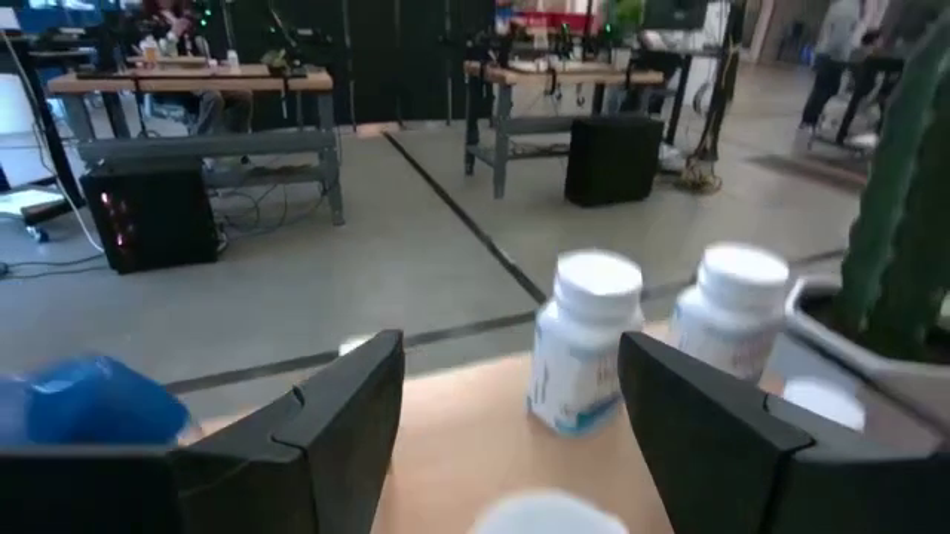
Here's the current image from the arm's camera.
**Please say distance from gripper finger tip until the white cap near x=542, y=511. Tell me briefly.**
The straight-line distance between the gripper tips and the white cap near x=542, y=511 is 1.6 in.

